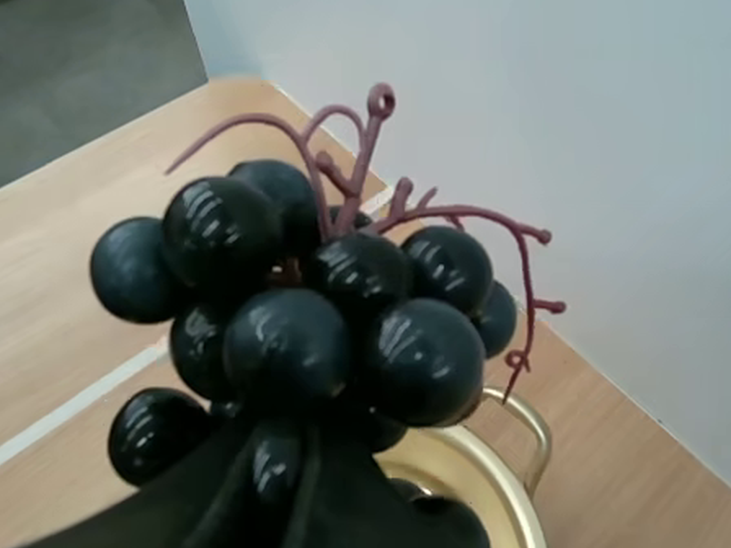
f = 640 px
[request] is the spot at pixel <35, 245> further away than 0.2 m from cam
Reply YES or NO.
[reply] YES
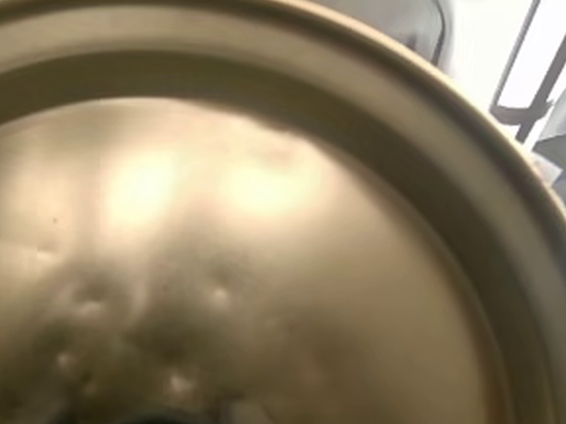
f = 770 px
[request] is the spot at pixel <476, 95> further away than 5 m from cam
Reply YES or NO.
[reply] NO
